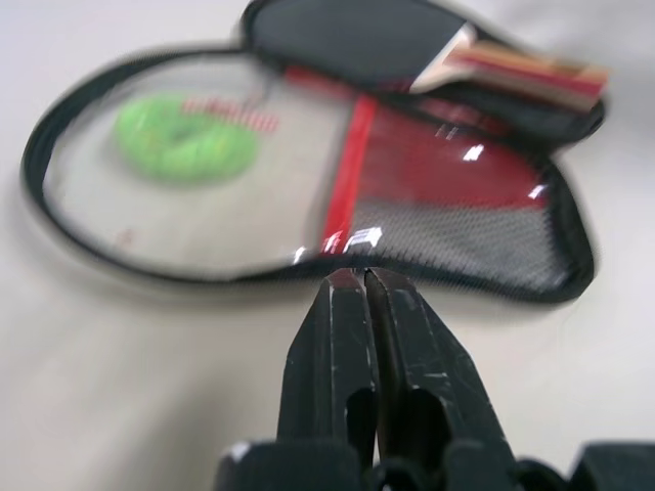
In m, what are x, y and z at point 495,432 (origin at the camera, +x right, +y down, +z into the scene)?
(0.024, 0.027, 0.057)

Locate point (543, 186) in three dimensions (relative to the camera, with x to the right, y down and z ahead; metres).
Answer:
(0.109, -0.030, 0.205)

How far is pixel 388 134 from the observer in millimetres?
213

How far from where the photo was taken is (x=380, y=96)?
0.734 ft

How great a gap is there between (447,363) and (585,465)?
0.84 inches

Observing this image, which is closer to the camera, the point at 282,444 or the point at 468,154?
the point at 282,444

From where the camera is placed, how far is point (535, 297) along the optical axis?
16.5 centimetres

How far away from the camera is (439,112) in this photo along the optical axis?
22.2 centimetres

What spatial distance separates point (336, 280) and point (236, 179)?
0.128 meters

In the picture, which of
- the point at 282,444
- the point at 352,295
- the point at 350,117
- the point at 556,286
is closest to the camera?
the point at 282,444

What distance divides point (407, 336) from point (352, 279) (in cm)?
1.9

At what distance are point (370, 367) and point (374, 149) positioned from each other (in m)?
0.159

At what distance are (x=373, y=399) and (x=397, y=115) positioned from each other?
19.0 cm

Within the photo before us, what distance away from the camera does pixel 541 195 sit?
0.661 ft

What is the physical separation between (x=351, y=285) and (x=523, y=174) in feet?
0.550

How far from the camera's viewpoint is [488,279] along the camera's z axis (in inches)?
6.52

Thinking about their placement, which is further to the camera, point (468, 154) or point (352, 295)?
point (468, 154)

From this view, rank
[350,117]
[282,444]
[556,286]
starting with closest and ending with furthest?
[282,444]
[556,286]
[350,117]

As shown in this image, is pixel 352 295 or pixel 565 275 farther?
pixel 565 275

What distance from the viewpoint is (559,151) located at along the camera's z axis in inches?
9.43

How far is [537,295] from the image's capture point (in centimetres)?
16.5

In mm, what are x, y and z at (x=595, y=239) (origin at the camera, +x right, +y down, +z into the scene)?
(134, -3, 202)

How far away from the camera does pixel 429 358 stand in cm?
6.4
